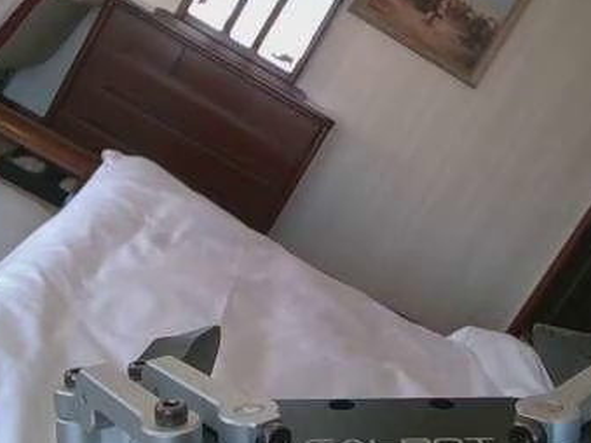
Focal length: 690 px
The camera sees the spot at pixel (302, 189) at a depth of 3.70 m.
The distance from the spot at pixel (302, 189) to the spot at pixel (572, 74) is 1.58 m.
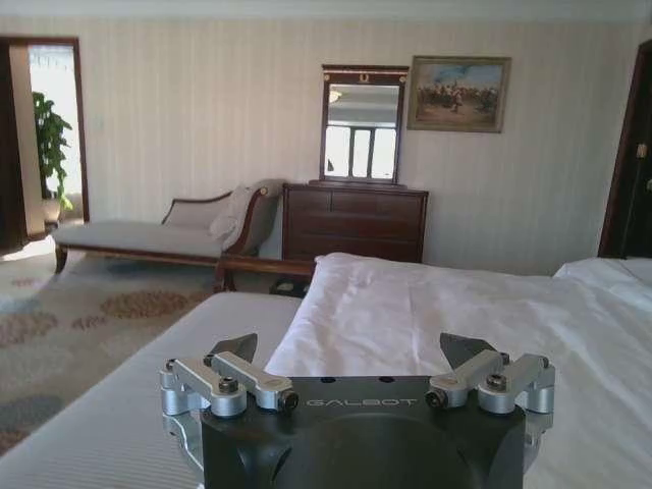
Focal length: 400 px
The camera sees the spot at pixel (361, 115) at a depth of 3.46 m.
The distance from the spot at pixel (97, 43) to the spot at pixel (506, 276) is 4.03 m.
